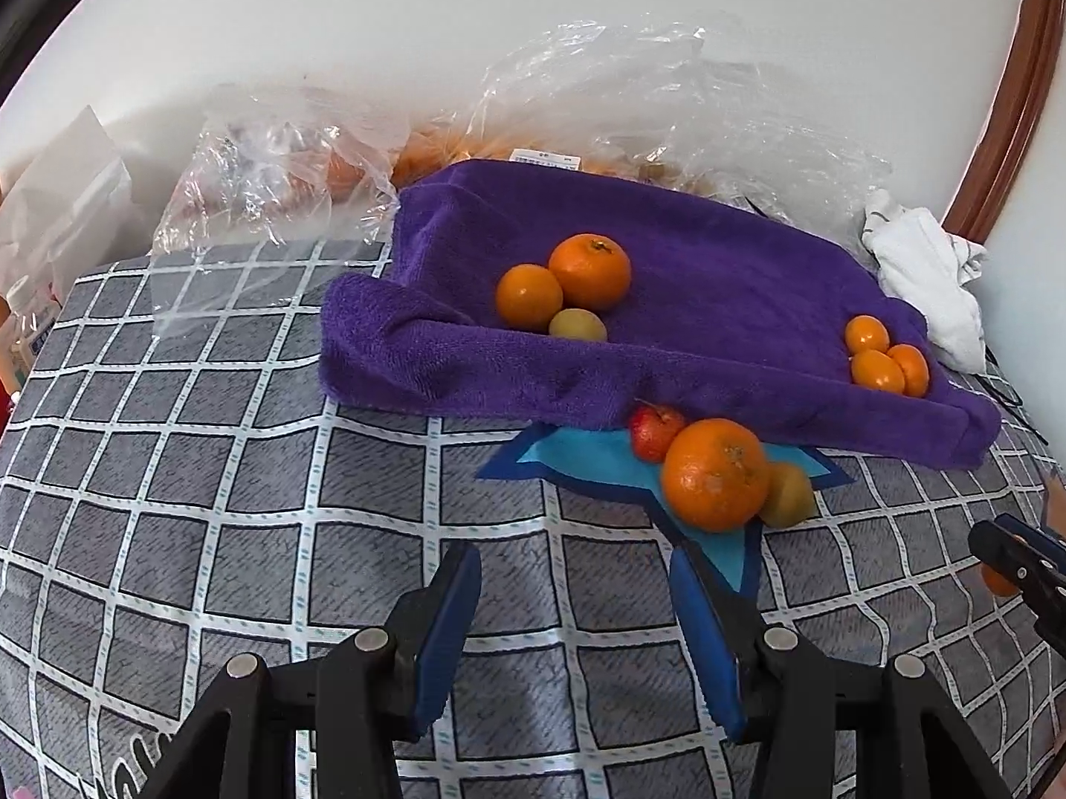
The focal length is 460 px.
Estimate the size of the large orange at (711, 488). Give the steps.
Physical span ≈ 4.0 cm
Edges: (698, 527), (734, 423)
Span in pixels = √((734 - 698)² + (527 - 423)²) = 110 px
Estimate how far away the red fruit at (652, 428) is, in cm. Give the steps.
Physical span ≈ 2.3 cm
Edges: (636, 455), (667, 406)
Span in pixels = √((667 - 636)² + (455 - 406)²) = 58 px
Depth = focal length × physical span / span in pixels = 460 × 2.3 / 58 = 18.2 cm
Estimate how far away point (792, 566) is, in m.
0.17
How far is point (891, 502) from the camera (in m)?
0.20
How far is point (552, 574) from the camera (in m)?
0.14
